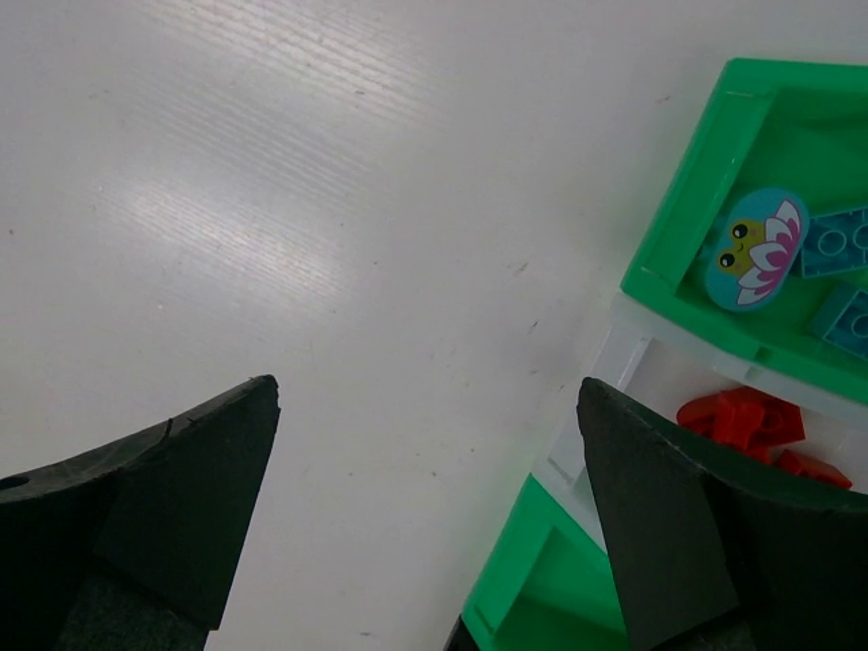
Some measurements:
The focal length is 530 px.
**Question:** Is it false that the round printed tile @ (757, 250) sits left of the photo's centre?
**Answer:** yes

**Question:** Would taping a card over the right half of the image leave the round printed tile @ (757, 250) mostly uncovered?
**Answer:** no

